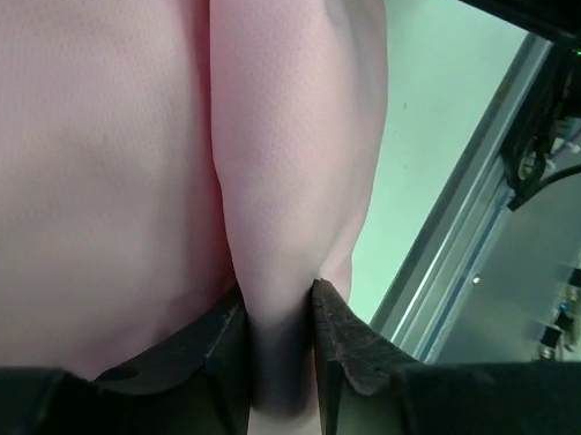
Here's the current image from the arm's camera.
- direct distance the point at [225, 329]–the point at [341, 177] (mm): 50
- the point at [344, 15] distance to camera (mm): 112
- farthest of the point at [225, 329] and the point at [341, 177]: point at [341, 177]
